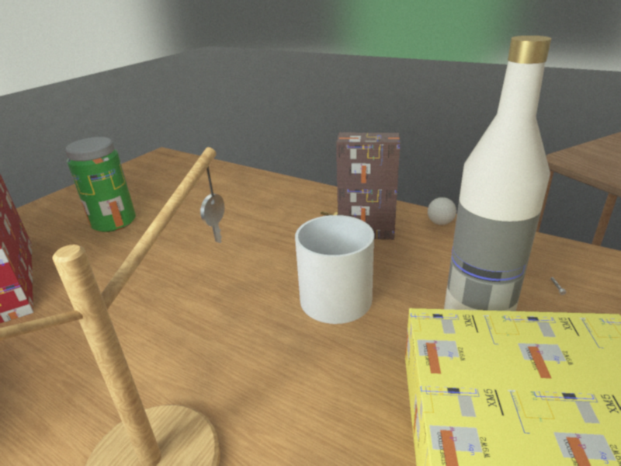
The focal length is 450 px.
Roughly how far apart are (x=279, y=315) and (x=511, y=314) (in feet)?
0.844

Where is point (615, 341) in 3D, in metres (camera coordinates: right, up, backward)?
(0.265, -0.094, -0.388)

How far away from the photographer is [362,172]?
24.40 inches

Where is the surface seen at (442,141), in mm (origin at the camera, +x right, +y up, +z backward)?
(794, 550, -2692)

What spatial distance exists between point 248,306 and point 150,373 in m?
0.138

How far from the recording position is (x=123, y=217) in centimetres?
72.8

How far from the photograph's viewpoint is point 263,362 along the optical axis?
0.478m

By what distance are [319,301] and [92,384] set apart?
254 millimetres

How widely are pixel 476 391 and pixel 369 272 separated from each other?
0.189 m

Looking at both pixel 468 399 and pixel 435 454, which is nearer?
pixel 435 454

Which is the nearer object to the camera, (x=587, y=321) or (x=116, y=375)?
(x=116, y=375)

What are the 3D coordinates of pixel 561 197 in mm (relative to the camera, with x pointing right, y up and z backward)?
(1138, 160, -2023)

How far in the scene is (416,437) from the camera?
0.376m

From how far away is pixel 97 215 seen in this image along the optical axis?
710mm

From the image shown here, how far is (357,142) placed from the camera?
0.599 meters

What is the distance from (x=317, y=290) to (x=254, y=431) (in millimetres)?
162

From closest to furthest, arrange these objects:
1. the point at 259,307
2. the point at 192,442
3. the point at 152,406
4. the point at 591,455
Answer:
the point at 591,455
the point at 192,442
the point at 152,406
the point at 259,307

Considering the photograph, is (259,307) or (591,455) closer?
(591,455)

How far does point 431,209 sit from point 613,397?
38.3cm

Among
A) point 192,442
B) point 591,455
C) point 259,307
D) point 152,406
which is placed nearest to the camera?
point 591,455

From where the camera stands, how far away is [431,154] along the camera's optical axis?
2525mm

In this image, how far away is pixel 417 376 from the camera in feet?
1.230

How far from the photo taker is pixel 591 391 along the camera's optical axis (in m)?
0.345
